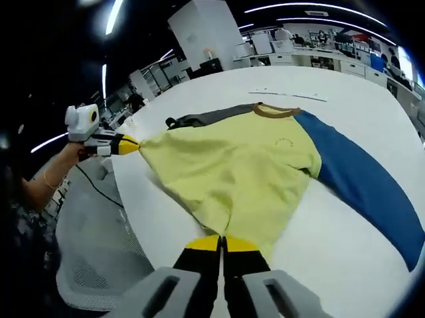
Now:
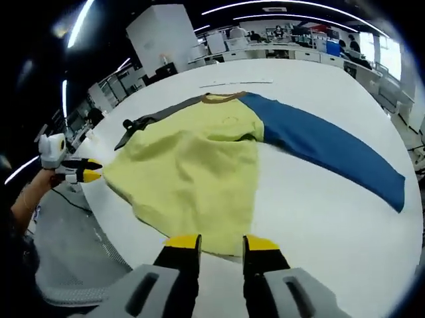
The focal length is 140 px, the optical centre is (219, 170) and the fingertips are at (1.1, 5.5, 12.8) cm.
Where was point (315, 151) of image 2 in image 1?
[362, 200]
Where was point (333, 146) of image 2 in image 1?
[378, 195]
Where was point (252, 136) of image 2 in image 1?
[307, 171]
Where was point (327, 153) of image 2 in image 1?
[371, 204]
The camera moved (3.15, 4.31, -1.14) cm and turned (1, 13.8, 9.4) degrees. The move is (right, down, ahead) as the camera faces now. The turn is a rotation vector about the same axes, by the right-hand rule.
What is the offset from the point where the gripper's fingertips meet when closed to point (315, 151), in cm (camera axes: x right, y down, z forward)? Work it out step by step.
In image 1: (362, 200)
Lens distortion: too large to triangulate
Depth by eye ≈ 17.6 cm
Right of the camera ≈ 14.7 cm
Down from the camera ≈ -2.9 cm
From the fingertips = (right, down, depth) - fingertips = (14.7, -2.9, 17.6) - (1.1, 5.5, 12.8) = (13.6, -8.4, 4.8) cm
If I closed now, would that point be between the fingertips? no
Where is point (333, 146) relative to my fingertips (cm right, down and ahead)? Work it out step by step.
In image 1: (378, 195)
Lens distortion: too large to triangulate
Depth by eye ≈ 17.0 cm
Right of the camera ≈ 18.6 cm
Down from the camera ≈ -4.0 cm
From the fingertips = (right, down, depth) - fingertips = (18.6, -4.0, 17.0) - (1.1, 5.5, 12.8) = (17.5, -9.5, 4.2) cm
If I closed now, would that point be between the fingertips? no
